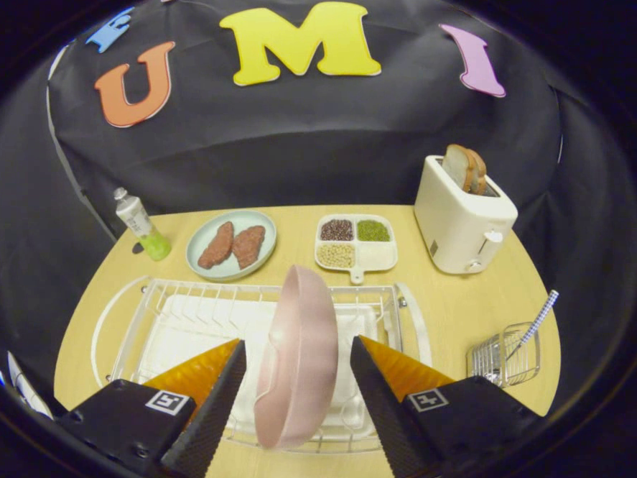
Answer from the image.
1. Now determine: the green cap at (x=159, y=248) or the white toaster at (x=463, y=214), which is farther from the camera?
the green cap
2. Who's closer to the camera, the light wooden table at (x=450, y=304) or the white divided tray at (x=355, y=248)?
the light wooden table
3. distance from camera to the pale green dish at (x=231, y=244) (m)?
~0.460 meters
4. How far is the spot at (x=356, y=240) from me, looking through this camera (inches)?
~18.5 inches
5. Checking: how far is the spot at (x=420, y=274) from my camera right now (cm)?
~40.4 centimeters
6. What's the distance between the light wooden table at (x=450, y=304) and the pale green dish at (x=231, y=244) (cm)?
~44.7 centimeters
